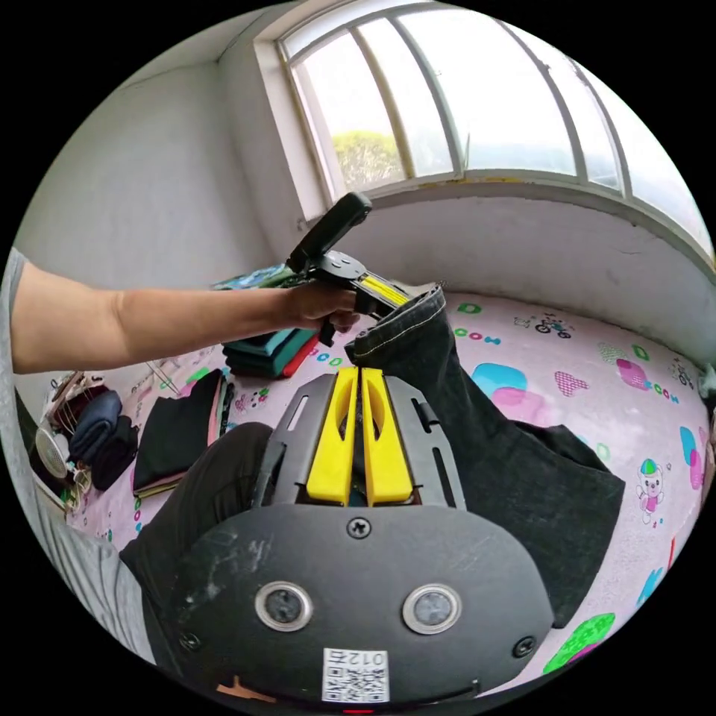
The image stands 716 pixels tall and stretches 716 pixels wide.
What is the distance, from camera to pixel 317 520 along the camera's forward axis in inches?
1.75

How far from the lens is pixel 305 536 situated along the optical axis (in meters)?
0.041

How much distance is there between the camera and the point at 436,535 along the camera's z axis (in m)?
0.041

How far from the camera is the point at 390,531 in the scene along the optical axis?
0.140 ft

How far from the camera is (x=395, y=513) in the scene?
0.047m

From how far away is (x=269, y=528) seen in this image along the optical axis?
0.041 metres

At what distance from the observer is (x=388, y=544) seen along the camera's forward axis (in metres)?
0.040

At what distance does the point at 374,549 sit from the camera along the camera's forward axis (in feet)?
0.127

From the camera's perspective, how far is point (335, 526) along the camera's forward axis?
0.044 metres
